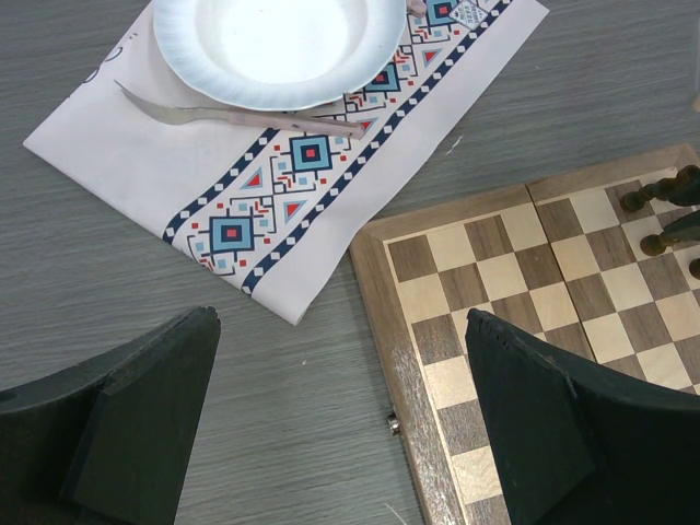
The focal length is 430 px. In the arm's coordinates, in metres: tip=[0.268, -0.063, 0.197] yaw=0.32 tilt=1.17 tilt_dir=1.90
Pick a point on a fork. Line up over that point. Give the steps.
Fork: at (171, 115)
Where the gripper would land: (347, 358)
Offset right in the picture ≈ -0.150 m
Offset up in the picture ≈ 0.200 m
Picture right, in the arm's axes = (cos(yaw), sin(yaw)) = (cos(0.32), sin(0.32)) = (0.949, 0.315)
Picture up, in the arm's axes = (-sin(yaw), cos(yaw)) = (-0.315, 0.949)
Move = offset right · picture right + offset up · picture up = -0.150 · (0.949, 0.315) + 0.200 · (-0.315, 0.949) = (-0.205, 0.143) m
Goal = tip + move = (0.268, -0.063) + (-0.205, 0.143) = (0.063, 0.080) m
Distance to move = √((-0.205)² + 0.143²) = 0.250 m
Already lined up (within 0.02 m)? 0.250 ≥ 0.02, so no
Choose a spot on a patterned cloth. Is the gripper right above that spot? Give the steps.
Patterned cloth: at (266, 207)
Where the gripper would land: (347, 358)
Offset right in the picture ≈ -0.065 m
Offset up in the picture ≈ 0.118 m
Picture right, in the arm's axes = (cos(yaw), sin(yaw)) = (cos(0.32), sin(0.32)) = (0.949, 0.315)
Picture up, in the arm's axes = (-sin(yaw), cos(yaw)) = (-0.315, 0.949)
Move = offset right · picture right + offset up · picture up = -0.065 · (0.949, 0.315) + 0.118 · (-0.315, 0.949) = (-0.099, 0.092) m
Goal = tip + move = (0.268, -0.063) + (-0.099, 0.092) = (0.169, 0.029) m
Distance to move = √((-0.099)² + 0.092²) = 0.135 m
Lined up (within 0.02 m)? 0.135 ≥ 0.02, so no
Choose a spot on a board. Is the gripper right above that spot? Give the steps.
Board: at (543, 254)
Where the gripper would land: (347, 358)
Offset right in the picture ≈ 0.145 m
Offset up in the picture ≈ 0.072 m
Picture right, in the arm's axes = (cos(yaw), sin(yaw)) = (cos(0.32), sin(0.32)) = (0.949, 0.315)
Picture up, in the arm's axes = (-sin(yaw), cos(yaw)) = (-0.315, 0.949)
Move = offset right · picture right + offset up · picture up = 0.145 · (0.949, 0.315) + 0.072 · (-0.315, 0.949) = (0.115, 0.114) m
Goal = tip + move = (0.268, -0.063) + (0.115, 0.114) = (0.383, 0.051) m
Distance to move = √(0.115² + 0.114²) = 0.162 m
Lined up (within 0.02 m)? 0.162 ≥ 0.02, so no
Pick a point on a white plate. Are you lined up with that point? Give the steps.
White plate: at (268, 55)
Where the gripper would land: (347, 358)
Offset right in the picture ≈ -0.068 m
Offset up in the picture ≈ 0.254 m
Picture right, in the arm's axes = (cos(yaw), sin(yaw)) = (cos(0.32), sin(0.32)) = (0.949, 0.315)
Picture up, in the arm's axes = (-sin(yaw), cos(yaw)) = (-0.315, 0.949)
Move = offset right · picture right + offset up · picture up = -0.068 · (0.949, 0.315) + 0.254 · (-0.315, 0.949) = (-0.145, 0.220) m
Goal = tip + move = (0.268, -0.063) + (-0.145, 0.220) = (0.123, 0.157) m
Distance to move = √((-0.145)² + 0.220²) = 0.263 m
Lined up (within 0.02 m)? 0.263 ≥ 0.02, so no
